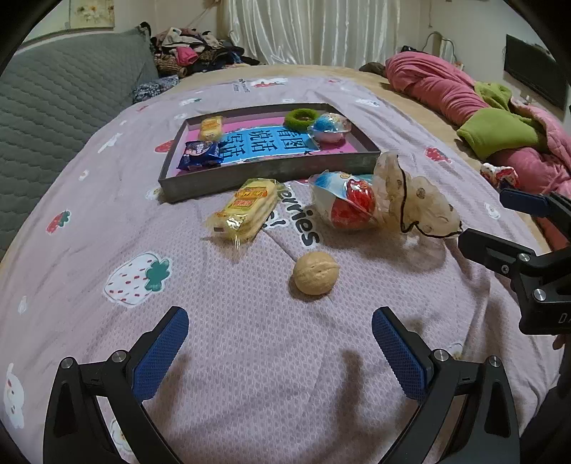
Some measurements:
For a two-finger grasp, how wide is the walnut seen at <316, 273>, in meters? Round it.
0.03m
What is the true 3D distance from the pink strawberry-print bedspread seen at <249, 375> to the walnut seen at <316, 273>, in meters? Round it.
0.09m
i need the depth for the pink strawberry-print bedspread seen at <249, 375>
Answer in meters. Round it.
0.13m
